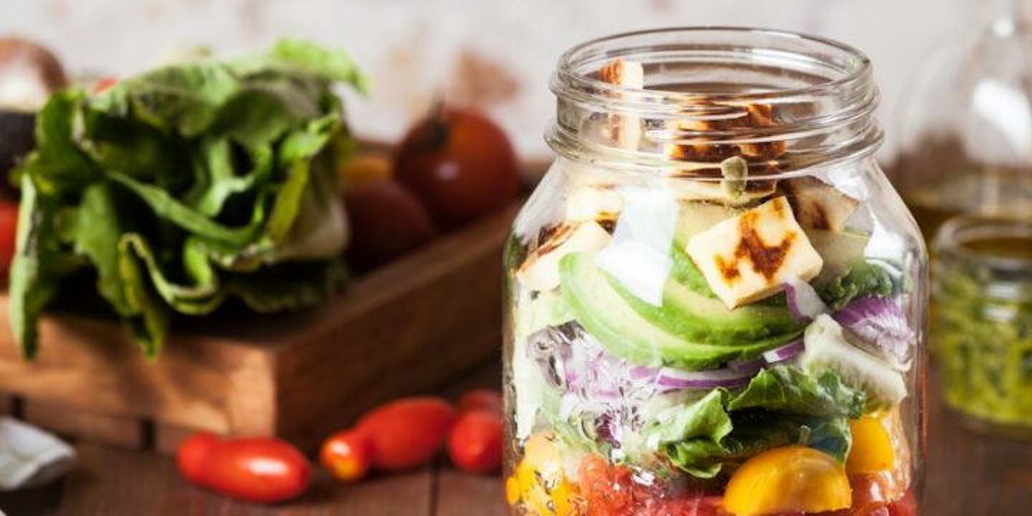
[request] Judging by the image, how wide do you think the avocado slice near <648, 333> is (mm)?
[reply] 20 mm
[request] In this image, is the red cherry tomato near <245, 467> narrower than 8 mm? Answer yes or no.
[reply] no
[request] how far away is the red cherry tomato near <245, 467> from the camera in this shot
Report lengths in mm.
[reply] 770 mm
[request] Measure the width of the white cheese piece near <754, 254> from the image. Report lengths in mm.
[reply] 20 mm
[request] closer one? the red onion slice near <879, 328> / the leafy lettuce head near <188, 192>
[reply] the red onion slice
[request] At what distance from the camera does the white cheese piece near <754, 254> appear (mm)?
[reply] 590 mm
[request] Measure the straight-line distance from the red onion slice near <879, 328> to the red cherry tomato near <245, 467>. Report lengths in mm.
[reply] 233 mm
